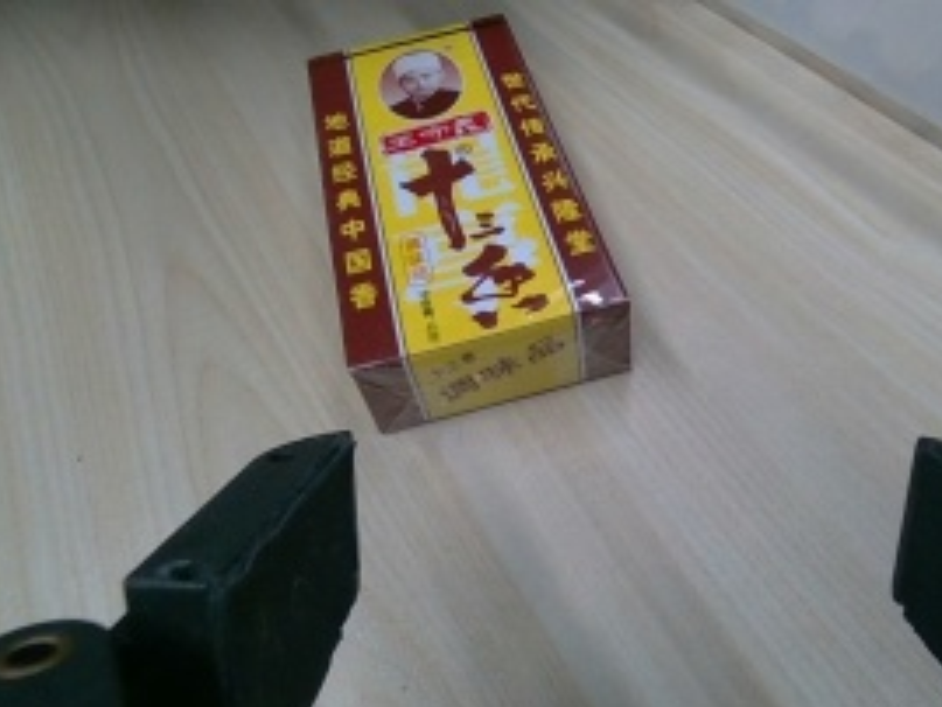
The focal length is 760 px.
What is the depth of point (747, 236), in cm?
19.5
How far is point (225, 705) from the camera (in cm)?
6.4
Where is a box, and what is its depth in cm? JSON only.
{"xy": [485, 306], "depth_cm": 15.7}
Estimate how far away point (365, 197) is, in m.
0.179
